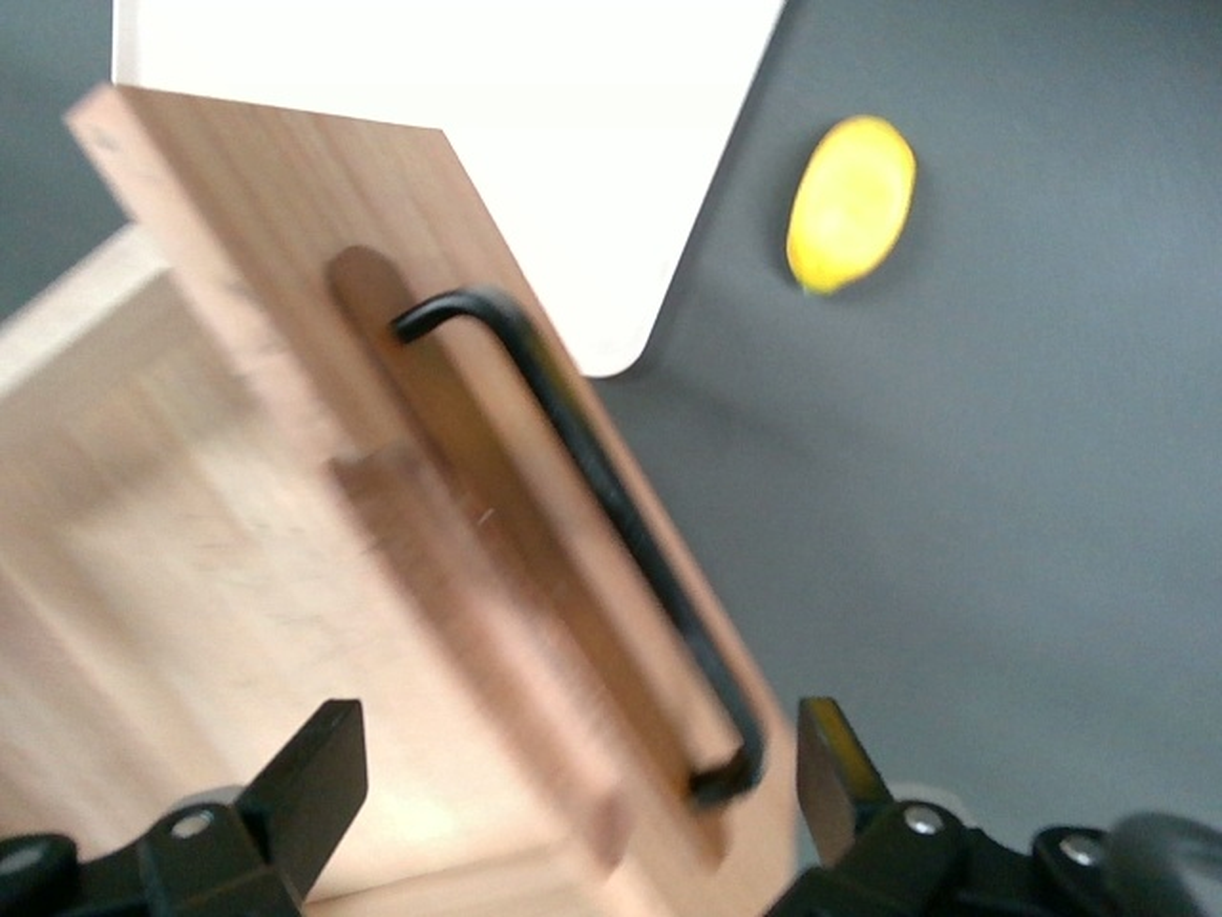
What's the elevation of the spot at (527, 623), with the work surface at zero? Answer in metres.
About 0.286 m
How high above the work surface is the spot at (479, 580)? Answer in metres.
About 0.288 m
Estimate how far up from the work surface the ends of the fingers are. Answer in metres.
About 0.317 m
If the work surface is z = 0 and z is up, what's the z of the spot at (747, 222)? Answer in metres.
About 0.000 m
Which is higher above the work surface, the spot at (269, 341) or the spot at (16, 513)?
The spot at (269, 341)
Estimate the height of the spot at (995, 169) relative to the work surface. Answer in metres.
About 0.000 m
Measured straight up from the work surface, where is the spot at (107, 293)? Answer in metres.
About 0.283 m
